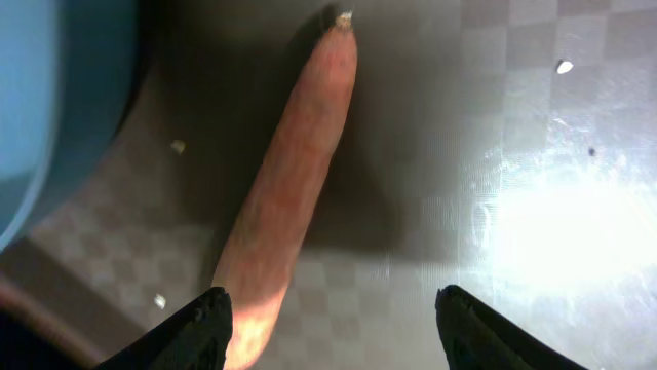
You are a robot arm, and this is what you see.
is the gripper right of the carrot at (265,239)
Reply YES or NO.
YES.
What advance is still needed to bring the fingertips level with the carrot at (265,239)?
2.3 centimetres forward.
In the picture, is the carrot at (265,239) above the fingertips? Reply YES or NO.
YES.
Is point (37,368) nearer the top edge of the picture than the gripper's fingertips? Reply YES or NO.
NO.
